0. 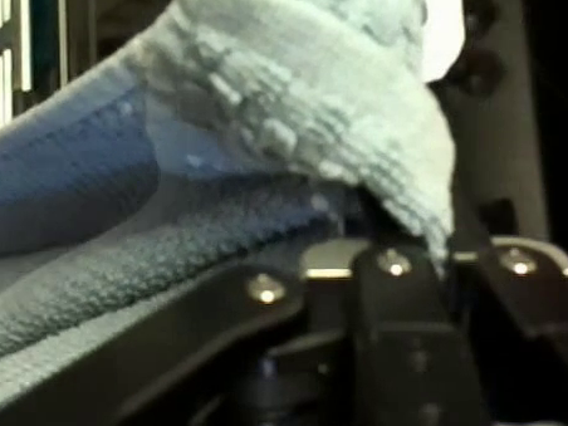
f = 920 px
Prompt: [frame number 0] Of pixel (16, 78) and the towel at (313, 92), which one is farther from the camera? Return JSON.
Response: {"result": "pixel (16, 78)"}

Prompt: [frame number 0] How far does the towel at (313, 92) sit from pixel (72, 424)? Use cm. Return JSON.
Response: {"result_cm": 6}

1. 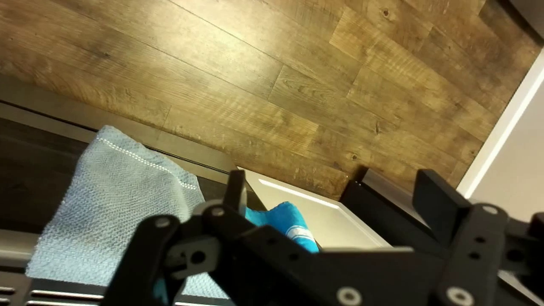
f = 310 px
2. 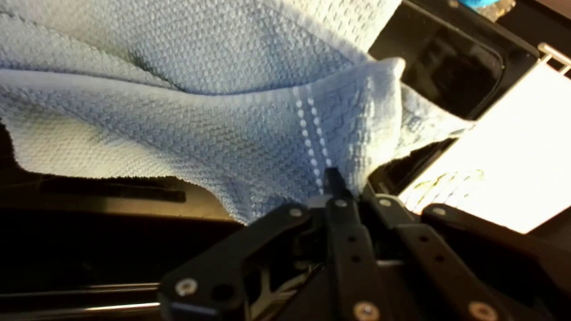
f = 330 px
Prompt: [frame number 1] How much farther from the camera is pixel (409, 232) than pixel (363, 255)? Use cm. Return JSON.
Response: {"result_cm": 114}

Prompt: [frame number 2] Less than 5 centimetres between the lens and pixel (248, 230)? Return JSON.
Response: {"result": false}

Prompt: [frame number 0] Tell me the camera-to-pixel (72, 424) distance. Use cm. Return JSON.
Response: {"result_cm": 10}

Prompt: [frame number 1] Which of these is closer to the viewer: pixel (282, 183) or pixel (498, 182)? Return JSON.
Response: {"result": "pixel (282, 183)"}

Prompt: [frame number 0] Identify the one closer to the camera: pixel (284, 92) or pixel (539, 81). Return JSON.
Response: {"result": "pixel (284, 92)"}

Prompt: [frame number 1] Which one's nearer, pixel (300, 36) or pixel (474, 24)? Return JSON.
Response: {"result": "pixel (300, 36)"}

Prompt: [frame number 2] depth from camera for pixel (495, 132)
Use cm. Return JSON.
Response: {"result_cm": 51}

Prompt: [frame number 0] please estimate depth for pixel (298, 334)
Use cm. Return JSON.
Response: {"result_cm": 12}

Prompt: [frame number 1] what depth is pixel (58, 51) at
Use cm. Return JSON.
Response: {"result_cm": 96}

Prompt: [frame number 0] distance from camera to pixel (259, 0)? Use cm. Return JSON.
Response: {"result_cm": 13}

